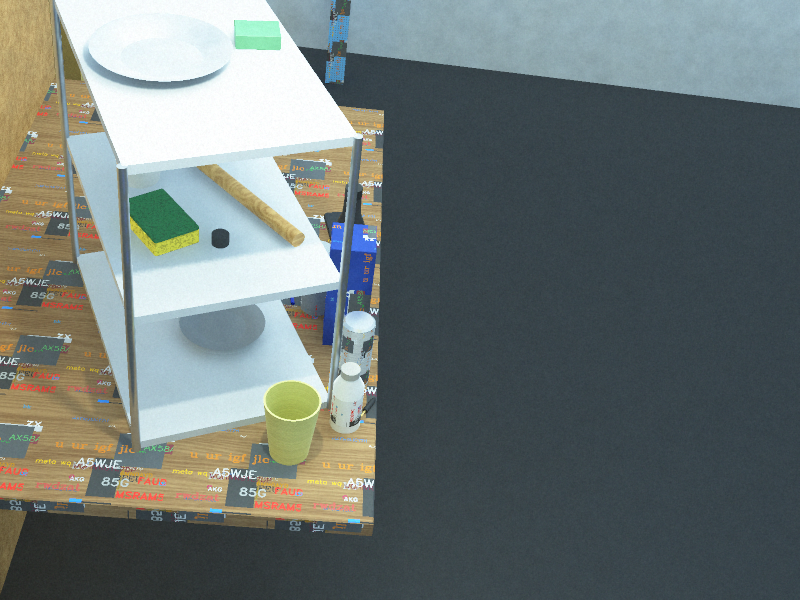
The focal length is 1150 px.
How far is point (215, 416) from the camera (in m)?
1.798
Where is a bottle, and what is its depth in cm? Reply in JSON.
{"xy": [347, 399], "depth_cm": 177.2}
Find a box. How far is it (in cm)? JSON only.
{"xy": [257, 35], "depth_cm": 167.3}
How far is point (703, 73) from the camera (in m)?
4.505
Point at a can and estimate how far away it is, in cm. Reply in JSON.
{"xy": [358, 342], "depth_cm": 182.6}
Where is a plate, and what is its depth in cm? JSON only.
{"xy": [160, 47], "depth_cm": 165.1}
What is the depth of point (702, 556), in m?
2.768
